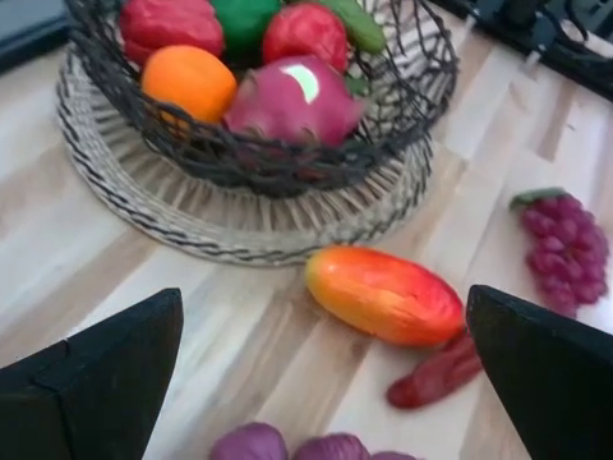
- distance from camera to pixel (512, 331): 9 centimetres.
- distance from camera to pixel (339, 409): 28 centimetres.
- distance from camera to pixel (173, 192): 34 centimetres.
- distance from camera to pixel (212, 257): 32 centimetres.
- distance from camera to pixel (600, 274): 36 centimetres.
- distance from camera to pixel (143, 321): 8 centimetres.
